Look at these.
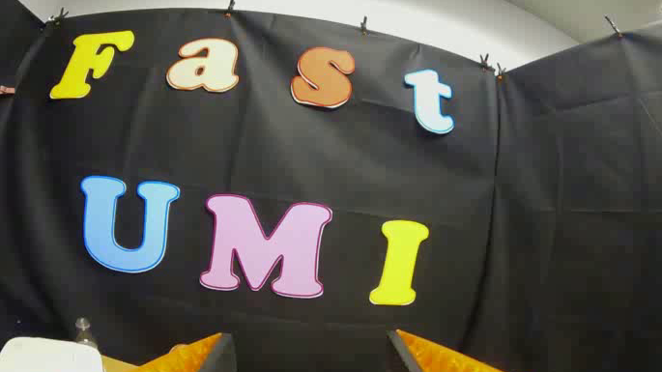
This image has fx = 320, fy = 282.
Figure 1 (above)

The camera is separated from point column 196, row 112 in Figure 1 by 34.1 in.
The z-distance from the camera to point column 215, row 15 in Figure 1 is 36.3 in.
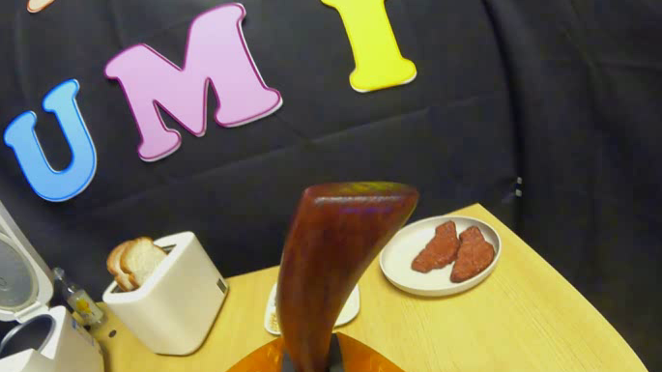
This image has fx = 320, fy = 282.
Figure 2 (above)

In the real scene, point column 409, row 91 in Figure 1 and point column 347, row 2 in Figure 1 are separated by 29.2 in, point to point.
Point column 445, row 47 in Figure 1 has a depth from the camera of 50.6 in.
